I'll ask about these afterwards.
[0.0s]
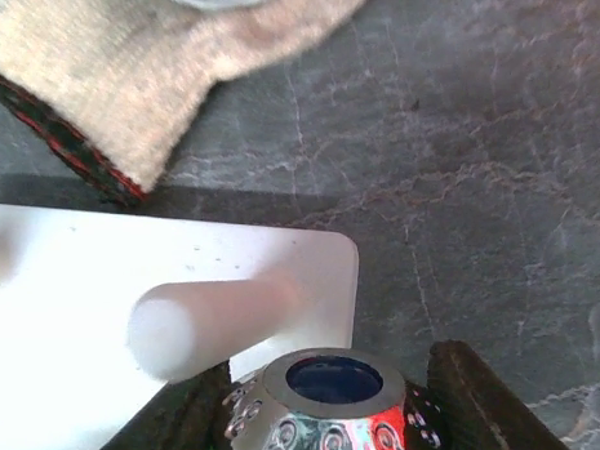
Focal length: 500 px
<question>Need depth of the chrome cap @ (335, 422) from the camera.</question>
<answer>Approx. 71 mm</answer>
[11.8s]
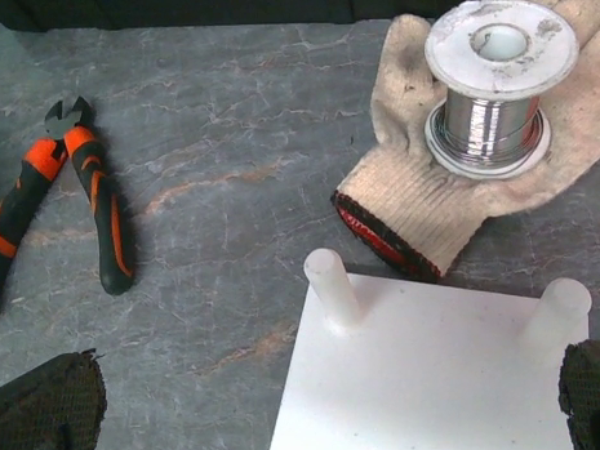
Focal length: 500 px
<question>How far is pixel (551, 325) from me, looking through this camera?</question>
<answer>Approx. 166 mm</answer>
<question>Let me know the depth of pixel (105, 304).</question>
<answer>Approx. 271 mm</answer>
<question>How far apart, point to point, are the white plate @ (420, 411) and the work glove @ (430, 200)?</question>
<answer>Approx. 96 mm</answer>
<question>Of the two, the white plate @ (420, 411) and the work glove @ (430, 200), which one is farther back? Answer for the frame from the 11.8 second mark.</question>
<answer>The work glove</answer>
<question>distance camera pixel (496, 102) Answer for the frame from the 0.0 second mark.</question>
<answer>Approx. 134 mm</answer>
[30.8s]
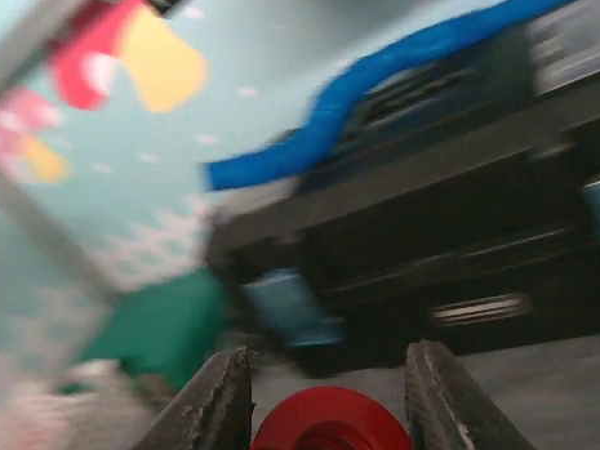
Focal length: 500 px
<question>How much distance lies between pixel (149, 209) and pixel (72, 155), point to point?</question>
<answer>Approx. 127 mm</answer>
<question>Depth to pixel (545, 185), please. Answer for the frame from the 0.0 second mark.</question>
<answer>Approx. 130 mm</answer>
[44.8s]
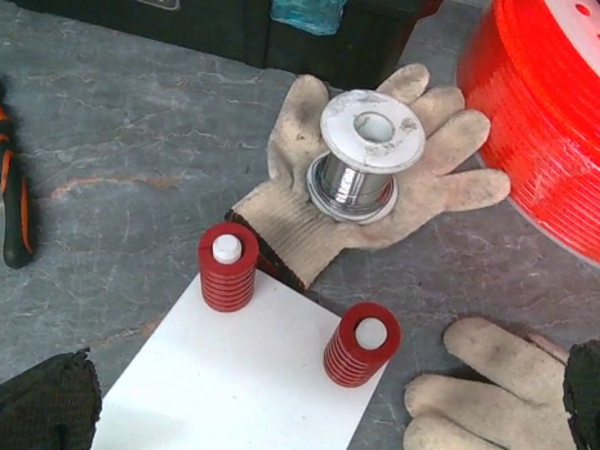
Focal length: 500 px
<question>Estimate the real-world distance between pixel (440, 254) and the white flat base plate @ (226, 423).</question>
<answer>Approx. 172 mm</answer>
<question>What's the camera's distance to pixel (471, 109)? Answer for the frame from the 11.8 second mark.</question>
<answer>Approx. 222 mm</answer>
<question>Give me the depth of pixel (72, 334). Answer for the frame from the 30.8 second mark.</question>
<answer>Approx. 787 mm</answer>
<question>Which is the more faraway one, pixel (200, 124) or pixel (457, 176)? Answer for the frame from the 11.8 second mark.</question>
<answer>Pixel (200, 124)</answer>
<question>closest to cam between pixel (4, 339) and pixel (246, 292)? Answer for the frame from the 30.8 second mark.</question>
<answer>Pixel (246, 292)</answer>
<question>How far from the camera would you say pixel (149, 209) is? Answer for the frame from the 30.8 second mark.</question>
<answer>Approx. 710 mm</answer>
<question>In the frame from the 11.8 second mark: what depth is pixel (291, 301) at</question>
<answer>Approx. 250 mm</answer>
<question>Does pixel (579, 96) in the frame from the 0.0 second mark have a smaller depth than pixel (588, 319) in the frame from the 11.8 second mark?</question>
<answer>Yes</answer>
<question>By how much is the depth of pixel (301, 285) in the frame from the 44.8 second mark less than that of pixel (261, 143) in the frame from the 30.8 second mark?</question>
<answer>275 mm</answer>
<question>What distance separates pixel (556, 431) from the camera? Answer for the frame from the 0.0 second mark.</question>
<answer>Approx. 125 mm</answer>
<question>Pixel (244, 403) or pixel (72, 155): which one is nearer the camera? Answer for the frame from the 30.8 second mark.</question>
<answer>Pixel (244, 403)</answer>
